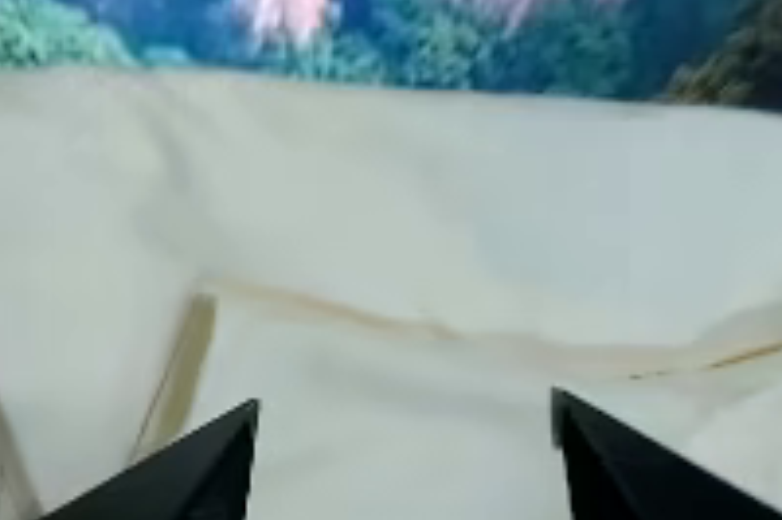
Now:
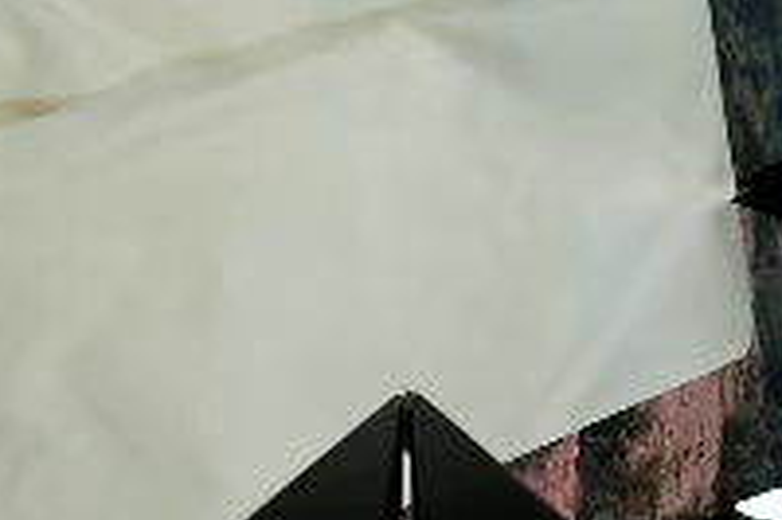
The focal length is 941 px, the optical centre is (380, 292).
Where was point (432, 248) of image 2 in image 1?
[701, 403]
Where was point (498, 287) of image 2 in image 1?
[744, 443]
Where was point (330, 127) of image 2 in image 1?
[652, 284]
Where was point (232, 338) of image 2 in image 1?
[512, 469]
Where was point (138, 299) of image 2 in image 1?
[446, 428]
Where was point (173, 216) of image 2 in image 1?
[497, 357]
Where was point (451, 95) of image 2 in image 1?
[763, 264]
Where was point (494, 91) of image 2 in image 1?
out of view
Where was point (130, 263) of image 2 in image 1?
[449, 396]
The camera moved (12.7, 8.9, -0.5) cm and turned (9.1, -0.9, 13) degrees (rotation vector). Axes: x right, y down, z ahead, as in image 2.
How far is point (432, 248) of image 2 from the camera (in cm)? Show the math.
In image 1: (701, 403)
Lens distortion: small
With the camera's turn undone = (701, 403) rotated by (-9.1, 0.9, -13) degrees = (761, 478)
Shift in x = 761 - 432 = 329 px
Pixels from centre = 761 - 380 = 381 px
Depth = (focal length * move right - pixels from centre * move ahead) / shift = (941 * 12.7 - 381 * (-0.5)) / 329 = (11950.7 - (-190.5)) / 329 = 12141.2 / 329 = 36.9 cm
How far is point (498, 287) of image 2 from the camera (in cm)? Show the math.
In image 1: (744, 443)
Lens distortion: small
With the camera's turn undone = (744, 443) rotated by (-9.1, 0.9, -13) degrees = (816, 509)
Shift in x = 816 - 498 = 318 px
Pixels from centre = 816 - 380 = 436 px
Depth = (focal length * move right - pixels from centre * move ahead) / shift = (941 * 12.7 - 436 * (-0.5)) / 318 = (11950.7 - (-218)) / 318 = 12168.7 / 318 = 38.3 cm
